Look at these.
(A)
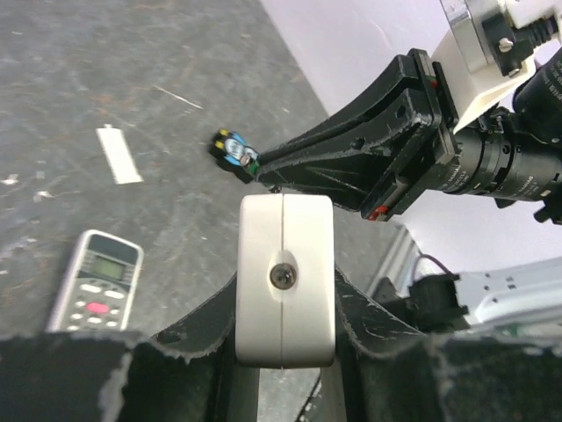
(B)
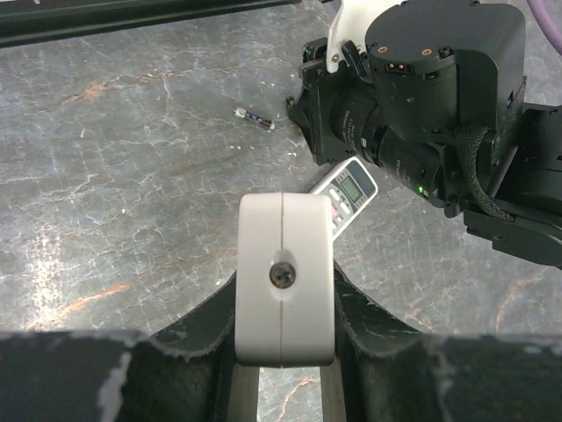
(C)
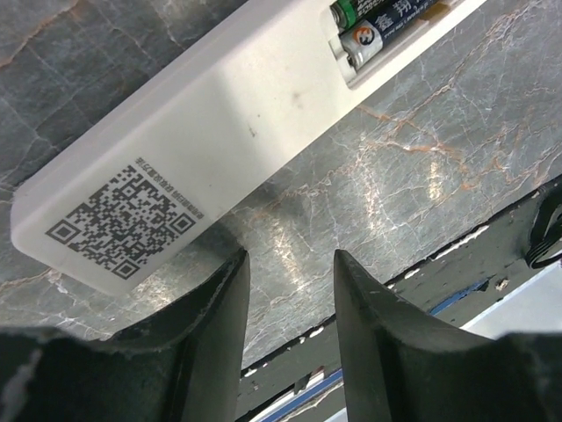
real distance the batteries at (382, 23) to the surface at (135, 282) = 9.7 cm.
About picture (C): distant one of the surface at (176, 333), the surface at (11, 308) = The surface at (11, 308).
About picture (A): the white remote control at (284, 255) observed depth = 7.4 cm.
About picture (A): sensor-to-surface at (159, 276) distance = 37.0 cm.
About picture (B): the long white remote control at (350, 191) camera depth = 40.6 cm.
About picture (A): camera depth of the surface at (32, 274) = 29.5 cm.
